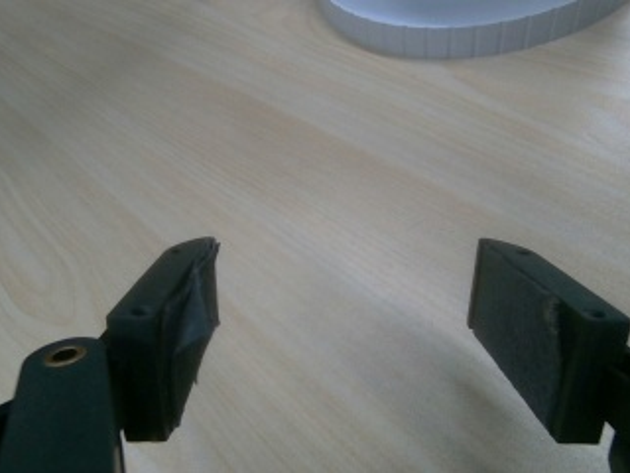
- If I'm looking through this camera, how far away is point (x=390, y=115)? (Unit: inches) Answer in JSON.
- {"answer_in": 7.3}
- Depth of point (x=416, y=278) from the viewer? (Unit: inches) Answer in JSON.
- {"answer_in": 5.7}
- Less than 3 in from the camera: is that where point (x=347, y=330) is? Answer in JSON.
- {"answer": false}
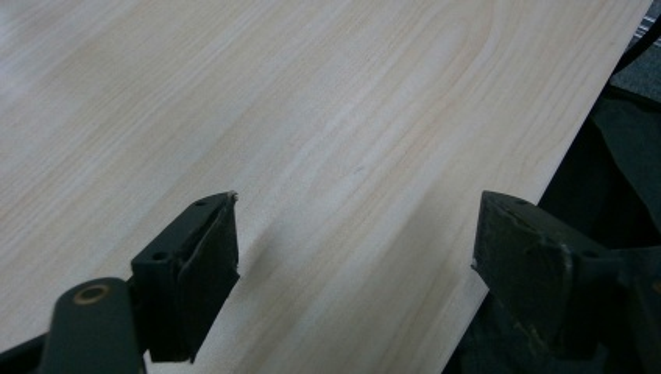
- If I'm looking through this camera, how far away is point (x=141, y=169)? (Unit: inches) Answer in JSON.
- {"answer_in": 4.9}
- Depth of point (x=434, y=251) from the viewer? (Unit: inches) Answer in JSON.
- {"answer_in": 4.4}
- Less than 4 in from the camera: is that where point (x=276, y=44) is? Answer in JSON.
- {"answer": false}
